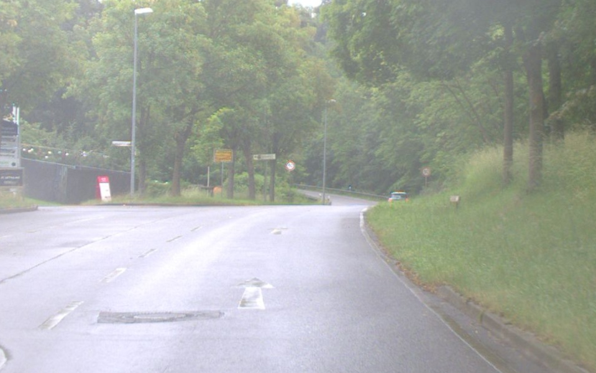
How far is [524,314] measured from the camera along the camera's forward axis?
17.1m

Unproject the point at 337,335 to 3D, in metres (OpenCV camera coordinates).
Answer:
(0.32, 1.22, 17.66)

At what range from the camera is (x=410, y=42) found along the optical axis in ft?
195

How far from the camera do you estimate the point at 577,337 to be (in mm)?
14661

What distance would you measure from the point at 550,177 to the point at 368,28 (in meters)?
19.5

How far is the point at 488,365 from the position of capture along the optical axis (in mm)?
15079

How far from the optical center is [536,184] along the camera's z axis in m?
42.8

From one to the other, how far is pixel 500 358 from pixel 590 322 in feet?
3.10

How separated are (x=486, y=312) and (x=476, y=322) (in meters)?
0.72

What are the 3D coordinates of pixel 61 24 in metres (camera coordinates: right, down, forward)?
(-7.41, -5.01, 66.50)

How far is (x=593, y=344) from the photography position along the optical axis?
14.0 metres

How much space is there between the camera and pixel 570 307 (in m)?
16.5

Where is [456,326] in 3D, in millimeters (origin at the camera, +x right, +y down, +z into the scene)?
(1359, 1192, 18297)

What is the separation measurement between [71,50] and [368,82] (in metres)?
11.0

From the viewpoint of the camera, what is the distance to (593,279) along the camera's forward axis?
18714 millimetres

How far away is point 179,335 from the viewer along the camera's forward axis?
57.3ft
